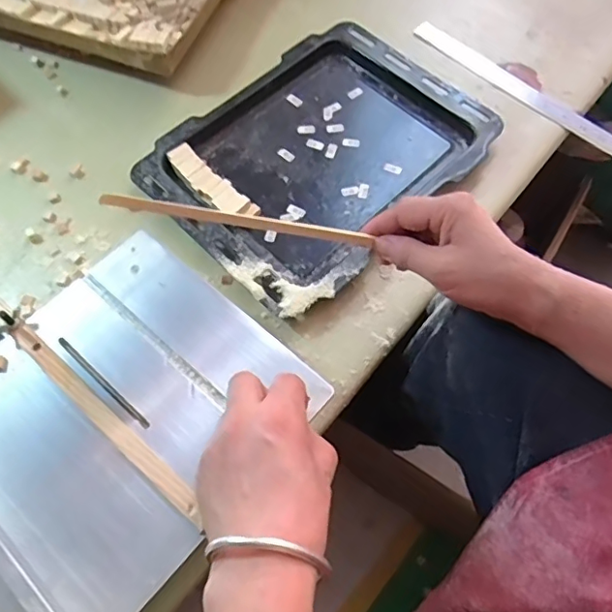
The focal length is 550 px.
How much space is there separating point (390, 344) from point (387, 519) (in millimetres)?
331

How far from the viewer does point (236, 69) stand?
0.704 meters

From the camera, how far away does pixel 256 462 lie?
0.310 metres

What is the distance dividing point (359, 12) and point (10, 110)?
479 mm

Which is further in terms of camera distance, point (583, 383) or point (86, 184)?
point (86, 184)

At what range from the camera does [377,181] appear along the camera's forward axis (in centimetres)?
62.6

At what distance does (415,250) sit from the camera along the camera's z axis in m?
0.420

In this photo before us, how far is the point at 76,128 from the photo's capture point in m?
0.660

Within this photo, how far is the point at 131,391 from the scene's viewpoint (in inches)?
16.61

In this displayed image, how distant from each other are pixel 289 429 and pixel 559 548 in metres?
0.208

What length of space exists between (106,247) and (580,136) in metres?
0.570

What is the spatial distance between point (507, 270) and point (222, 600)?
0.897ft

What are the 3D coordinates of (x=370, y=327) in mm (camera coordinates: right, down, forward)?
(64, 22, 548)

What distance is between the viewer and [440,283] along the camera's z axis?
0.405 metres

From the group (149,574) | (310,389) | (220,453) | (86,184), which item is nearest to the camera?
(220,453)

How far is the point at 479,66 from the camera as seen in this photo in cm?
70.4

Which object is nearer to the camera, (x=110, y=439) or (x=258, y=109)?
(x=110, y=439)

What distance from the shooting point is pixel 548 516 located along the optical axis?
1.248 feet

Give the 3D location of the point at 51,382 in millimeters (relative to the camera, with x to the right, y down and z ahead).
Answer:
(-196, 59, 424)

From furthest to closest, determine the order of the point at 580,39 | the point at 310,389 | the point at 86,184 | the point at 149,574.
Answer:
the point at 580,39 → the point at 86,184 → the point at 310,389 → the point at 149,574

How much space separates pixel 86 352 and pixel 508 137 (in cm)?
52.1

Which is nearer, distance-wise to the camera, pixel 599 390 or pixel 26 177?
pixel 599 390

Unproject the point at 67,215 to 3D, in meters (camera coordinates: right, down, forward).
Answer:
(-0.264, -0.100, 0.607)
